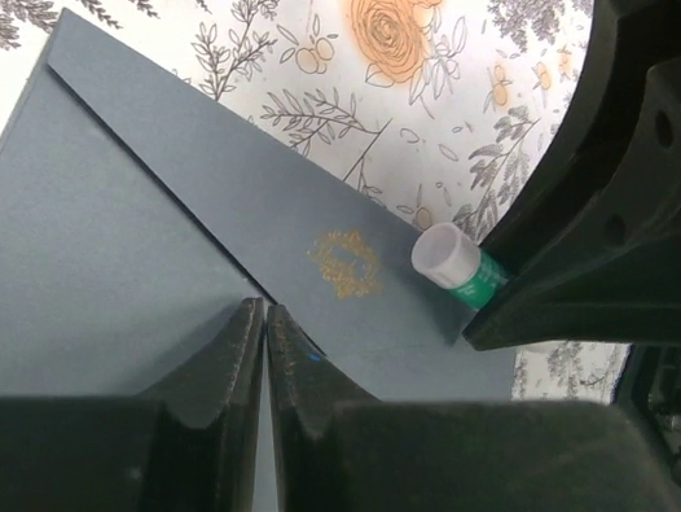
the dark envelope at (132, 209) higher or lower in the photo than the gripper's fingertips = higher
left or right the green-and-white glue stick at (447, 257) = right
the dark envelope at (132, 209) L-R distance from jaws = left by 3.5 cm
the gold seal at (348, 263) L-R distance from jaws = right by 2.9 cm
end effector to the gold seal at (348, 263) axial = 2.7 cm
